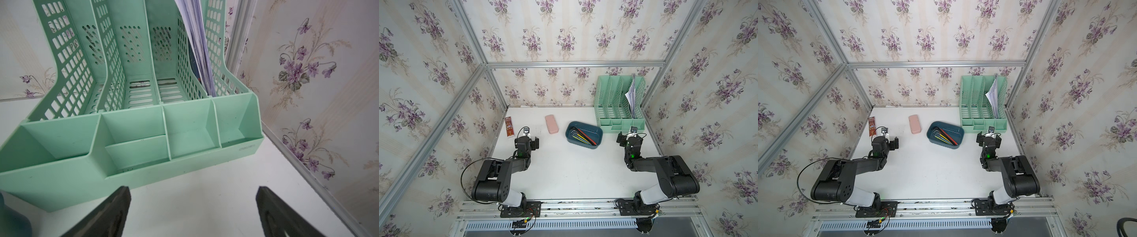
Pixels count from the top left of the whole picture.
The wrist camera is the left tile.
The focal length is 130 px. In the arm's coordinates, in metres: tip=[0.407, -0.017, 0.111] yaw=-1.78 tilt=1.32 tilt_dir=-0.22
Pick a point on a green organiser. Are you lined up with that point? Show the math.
Green organiser: at (82, 178)
Spot straight below the gripper: (185, 232)
Offset right in the picture ≈ -0.118 m
Offset up in the picture ≈ 0.030 m
Picture right, in the arm's axes = (cos(yaw), sin(yaw)) = (cos(-1.78), sin(-1.78)) = (-0.208, -0.978)
Picture up, in the arm's axes = (-sin(yaw), cos(yaw)) = (0.978, -0.208)
Move = offset right * picture right + offset up * picture up = -0.118 * (-0.208, -0.978) + 0.030 * (0.978, -0.208) = (0.054, 0.109) m
Goal = tip + move = (0.407, -0.017) + (0.054, 0.109) = (0.461, 0.092) m
Length of the move = sqrt(0.054^2 + 0.109^2) = 0.122 m
Lined up (within 0.02 m)? 0.122 >= 0.02, so no
